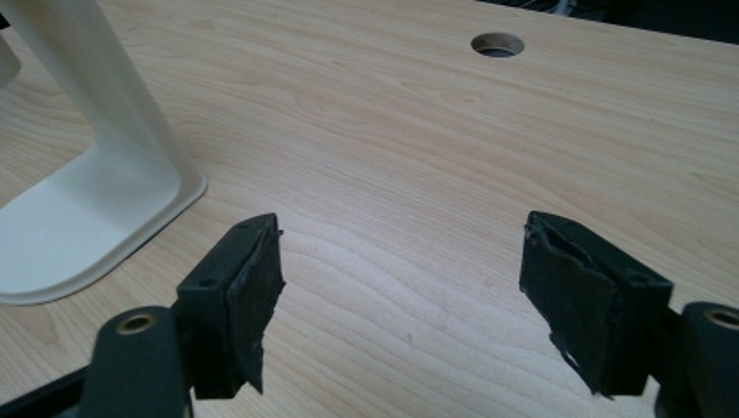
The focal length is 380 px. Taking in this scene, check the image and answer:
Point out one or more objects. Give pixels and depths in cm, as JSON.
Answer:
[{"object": "smooth white stand", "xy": [79, 209], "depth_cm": 24.5}]

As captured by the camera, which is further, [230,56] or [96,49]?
[230,56]

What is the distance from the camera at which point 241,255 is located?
0.253 feet

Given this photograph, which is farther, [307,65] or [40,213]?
[307,65]

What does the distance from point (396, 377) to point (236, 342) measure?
0.125 meters

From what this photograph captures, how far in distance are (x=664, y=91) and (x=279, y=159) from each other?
0.303 metres

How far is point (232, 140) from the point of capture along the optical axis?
296mm

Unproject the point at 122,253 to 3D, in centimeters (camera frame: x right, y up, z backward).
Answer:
(-14.7, -2.7, -22.6)

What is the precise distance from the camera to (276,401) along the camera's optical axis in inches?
6.76

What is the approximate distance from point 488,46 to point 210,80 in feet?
0.899

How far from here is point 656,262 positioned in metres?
0.203

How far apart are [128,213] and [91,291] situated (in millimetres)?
51

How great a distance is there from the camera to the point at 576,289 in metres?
0.077

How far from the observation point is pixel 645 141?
0.855 feet

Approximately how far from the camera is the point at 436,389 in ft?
0.559

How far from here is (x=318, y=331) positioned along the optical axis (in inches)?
7.53

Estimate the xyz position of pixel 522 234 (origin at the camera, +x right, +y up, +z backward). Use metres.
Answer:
(0.089, -0.015, -0.220)

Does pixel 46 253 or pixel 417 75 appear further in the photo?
pixel 417 75
